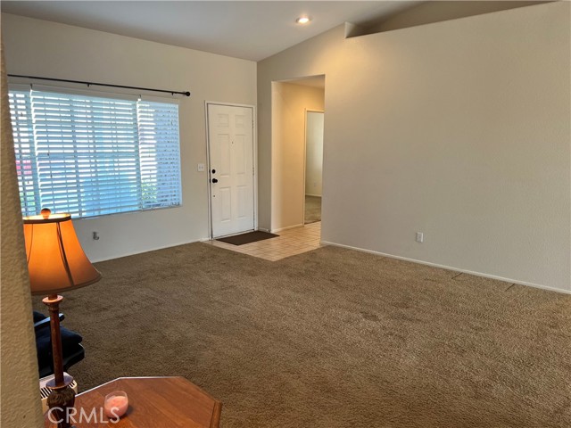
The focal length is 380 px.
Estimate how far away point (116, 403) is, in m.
1.35
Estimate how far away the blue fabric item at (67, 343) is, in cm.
206.8
